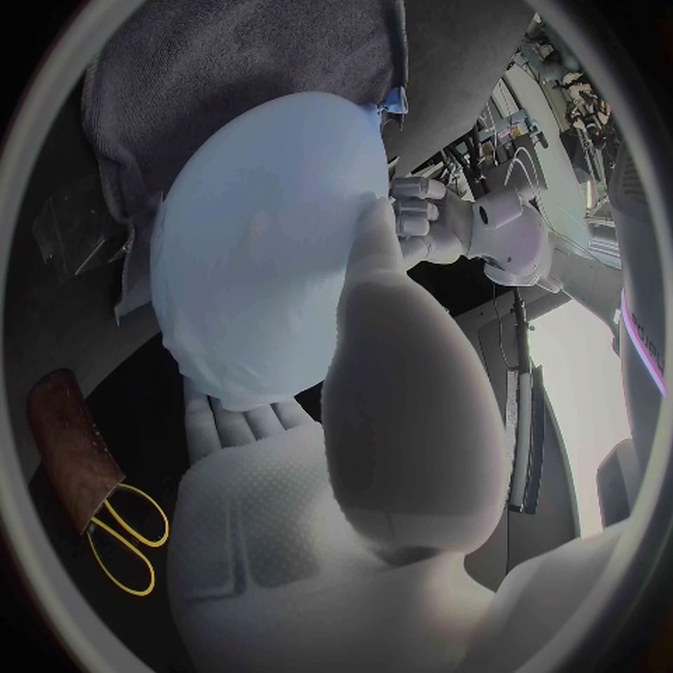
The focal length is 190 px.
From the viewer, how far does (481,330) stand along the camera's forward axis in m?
1.857

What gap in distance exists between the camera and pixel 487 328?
1802mm
